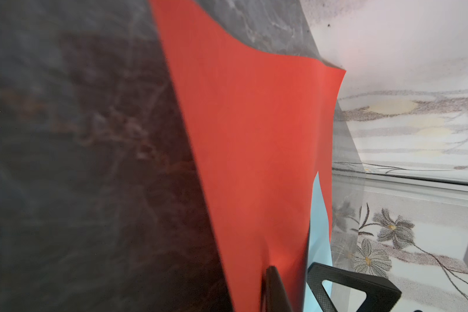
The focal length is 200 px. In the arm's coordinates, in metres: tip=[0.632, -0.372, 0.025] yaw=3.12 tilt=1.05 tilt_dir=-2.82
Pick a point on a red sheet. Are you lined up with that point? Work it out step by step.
Red sheet: pixel (287, 99)
Spot straight below the gripper: (253, 274)
Error right in the image ≈ 0.024 m
Error up in the image ≈ 0.081 m
Image right, in the arm's axes = (cos(yaw), sin(yaw)) = (cos(3.12), sin(3.12)) = (-1.000, 0.022)
Image up, in the arm's axes = (-sin(yaw), cos(yaw)) = (-0.022, -1.000)
Move = error right · image right + error up · image up = 0.024 · (-1.000, 0.022) + 0.081 · (-0.022, -1.000) = (-0.026, -0.080) m
Target = tip + move = (0.632, -0.372) + (-0.026, -0.080) = (0.606, -0.452) m
Distance to move = √((-0.026)² + (-0.080)²) = 0.084 m
Lined up (within 0.02 m)? 0.084 ≥ 0.02, so no
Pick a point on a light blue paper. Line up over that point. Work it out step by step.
Light blue paper: pixel (320, 246)
Spot straight below the gripper: (253, 274)
Error right in the image ≈ 0.099 m
Error up in the image ≈ -0.034 m (measured in the arm's xy plane; from this camera angle, the point appears above the landing spot)
Image right, in the arm's axes = (cos(yaw), sin(yaw)) = (cos(3.12), sin(3.12)) = (-1.000, 0.022)
Image up, in the arm's axes = (-sin(yaw), cos(yaw)) = (-0.022, -1.000)
Move = error right · image right + error up · image up = 0.099 · (-1.000, 0.022) + (-0.034) · (-0.022, -1.000) = (-0.098, 0.036) m
Target = tip + move = (0.632, -0.372) + (-0.098, 0.036) = (0.534, -0.336) m
Distance to move = √((-0.098)² + 0.036²) = 0.104 m
Lined up before moving (within 0.02 m)? 0.104 ≥ 0.02, so no
